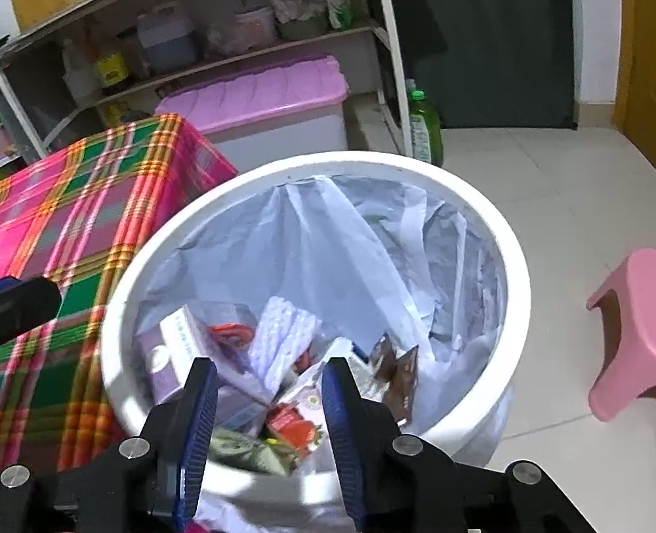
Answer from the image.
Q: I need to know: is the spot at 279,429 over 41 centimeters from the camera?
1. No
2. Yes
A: 1
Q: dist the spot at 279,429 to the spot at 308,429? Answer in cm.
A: 2.0 centimeters
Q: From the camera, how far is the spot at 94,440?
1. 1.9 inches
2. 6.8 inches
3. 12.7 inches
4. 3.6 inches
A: 2
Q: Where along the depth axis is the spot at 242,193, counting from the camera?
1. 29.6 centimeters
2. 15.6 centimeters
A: 1
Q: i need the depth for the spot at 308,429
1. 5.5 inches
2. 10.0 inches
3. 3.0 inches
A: 2
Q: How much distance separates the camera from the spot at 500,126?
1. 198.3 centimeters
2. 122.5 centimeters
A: 2
